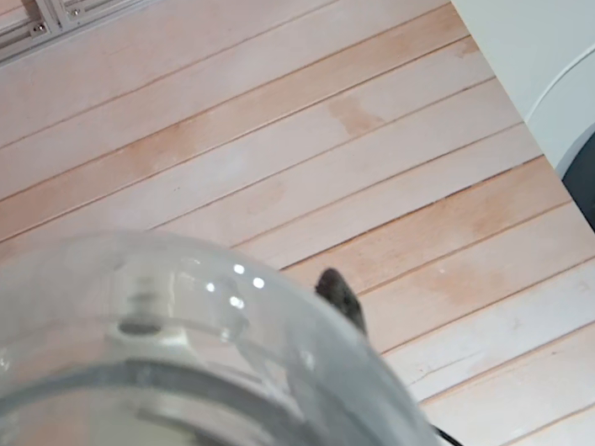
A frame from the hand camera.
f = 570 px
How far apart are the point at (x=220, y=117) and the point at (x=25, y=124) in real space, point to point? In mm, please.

284 millimetres

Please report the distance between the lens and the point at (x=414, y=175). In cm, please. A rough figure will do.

84 centimetres

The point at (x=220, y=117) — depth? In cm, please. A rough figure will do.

80 centimetres

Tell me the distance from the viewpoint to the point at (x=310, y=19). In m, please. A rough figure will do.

0.85 metres

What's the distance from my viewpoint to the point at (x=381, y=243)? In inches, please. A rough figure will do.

32 inches

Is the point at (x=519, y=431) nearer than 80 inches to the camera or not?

yes

